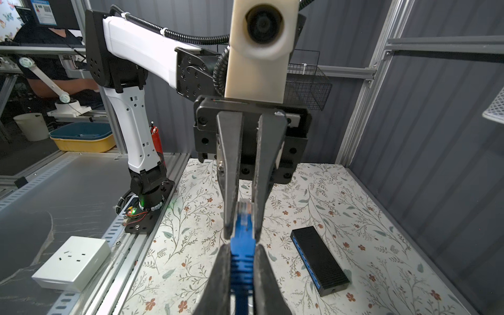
Which horizontal direction in the frame leads the black finned box @ (328, 276) to the white box @ (67, 271)?
A. right B. left
-> B. left
Is the black finned box @ (328, 276) too wide to grasp if the fingers open to 100 mm?
A. Yes B. No
-> B. No
